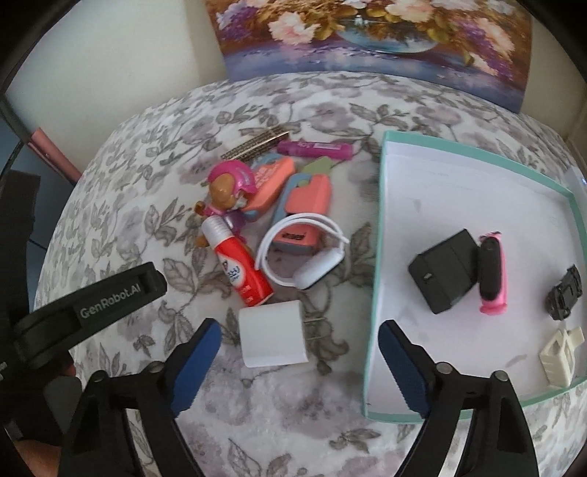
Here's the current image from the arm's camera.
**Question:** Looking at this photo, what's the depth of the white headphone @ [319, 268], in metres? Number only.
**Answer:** 0.146

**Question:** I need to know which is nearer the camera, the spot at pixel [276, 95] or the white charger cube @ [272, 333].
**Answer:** white charger cube @ [272, 333]

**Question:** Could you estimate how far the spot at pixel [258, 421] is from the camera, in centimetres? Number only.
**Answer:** 14.0

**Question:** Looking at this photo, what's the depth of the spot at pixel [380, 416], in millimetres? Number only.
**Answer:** 107

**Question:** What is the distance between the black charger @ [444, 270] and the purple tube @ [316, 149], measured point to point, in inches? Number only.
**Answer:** 6.5

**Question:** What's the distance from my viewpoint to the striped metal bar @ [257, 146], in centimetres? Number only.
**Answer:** 22.4

